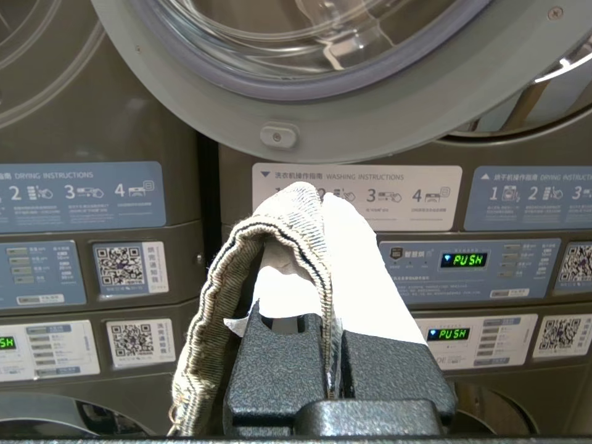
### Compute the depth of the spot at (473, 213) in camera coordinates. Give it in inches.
22.9

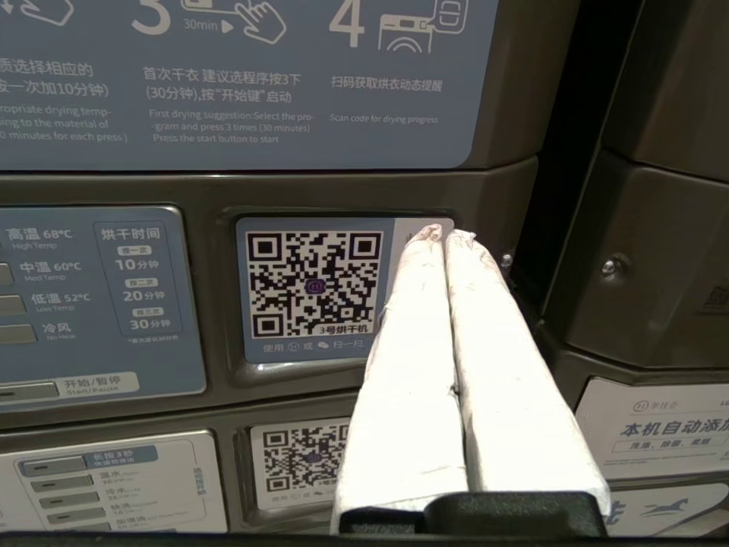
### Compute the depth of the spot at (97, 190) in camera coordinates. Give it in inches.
7.6

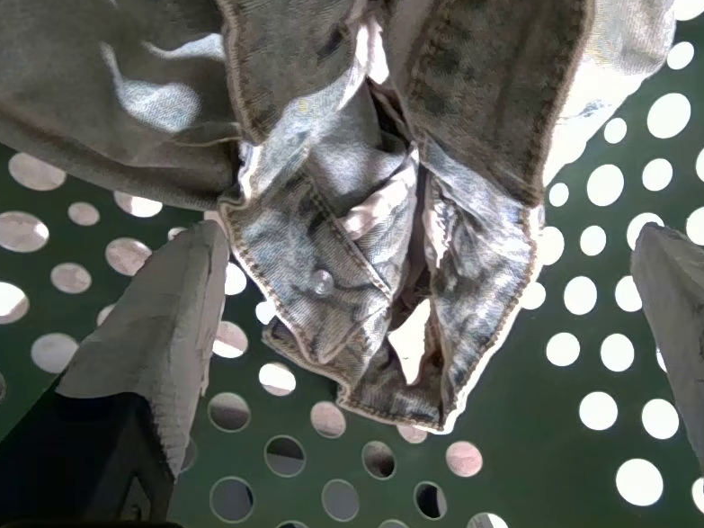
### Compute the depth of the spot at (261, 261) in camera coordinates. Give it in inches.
7.5

